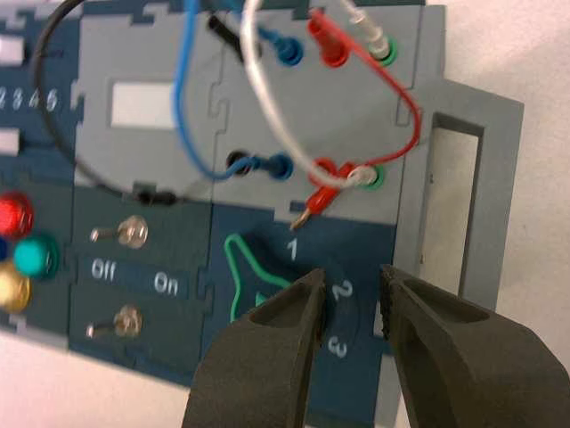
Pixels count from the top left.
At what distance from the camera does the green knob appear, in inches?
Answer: 9.2
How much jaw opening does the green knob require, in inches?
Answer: 1.1
